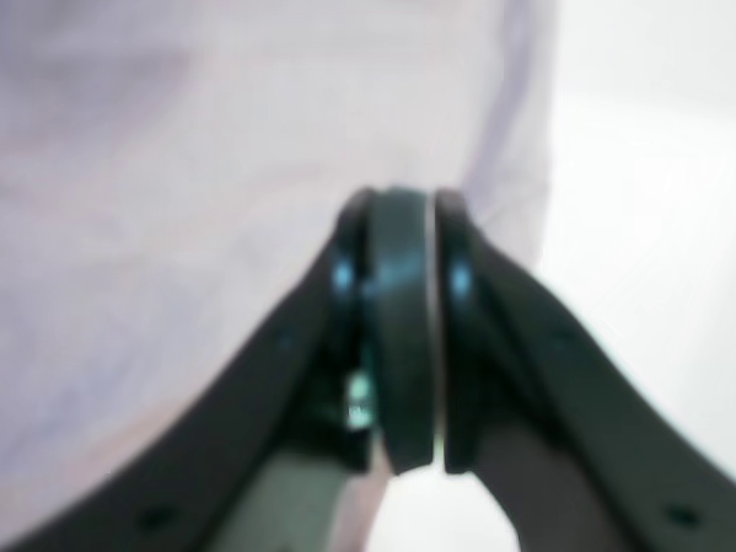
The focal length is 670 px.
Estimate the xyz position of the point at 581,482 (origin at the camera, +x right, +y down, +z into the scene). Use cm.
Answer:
(2.1, 2.0, 6.3)

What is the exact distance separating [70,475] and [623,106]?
0.177 m

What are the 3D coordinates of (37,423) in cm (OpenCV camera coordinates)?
(-7.0, 3.2, 15.1)

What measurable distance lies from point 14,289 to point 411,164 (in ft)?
0.313

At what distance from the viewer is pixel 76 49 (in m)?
0.145

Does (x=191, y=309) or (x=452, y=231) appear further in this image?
(x=191, y=309)

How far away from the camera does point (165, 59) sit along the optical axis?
0.152 m

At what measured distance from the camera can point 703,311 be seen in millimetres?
224

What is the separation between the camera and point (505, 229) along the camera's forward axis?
191 mm

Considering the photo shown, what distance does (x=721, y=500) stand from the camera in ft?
0.190

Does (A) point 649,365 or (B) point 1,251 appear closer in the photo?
(B) point 1,251

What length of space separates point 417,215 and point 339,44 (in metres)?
0.083

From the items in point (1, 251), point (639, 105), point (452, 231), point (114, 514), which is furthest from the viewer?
point (639, 105)

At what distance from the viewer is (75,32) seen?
0.473ft

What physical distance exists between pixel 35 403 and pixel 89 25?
8.0 cm

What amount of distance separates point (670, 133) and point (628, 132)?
0.057 ft

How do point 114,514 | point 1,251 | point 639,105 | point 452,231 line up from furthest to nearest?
point 639,105 > point 1,251 > point 452,231 > point 114,514

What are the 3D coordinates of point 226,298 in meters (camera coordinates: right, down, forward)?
(-0.033, 0.005, 0.163)

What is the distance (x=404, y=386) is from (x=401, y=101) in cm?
10.0

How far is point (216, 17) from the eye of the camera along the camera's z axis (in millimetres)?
154

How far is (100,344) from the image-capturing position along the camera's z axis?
0.154 metres

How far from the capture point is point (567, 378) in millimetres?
75

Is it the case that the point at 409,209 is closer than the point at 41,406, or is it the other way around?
the point at 409,209
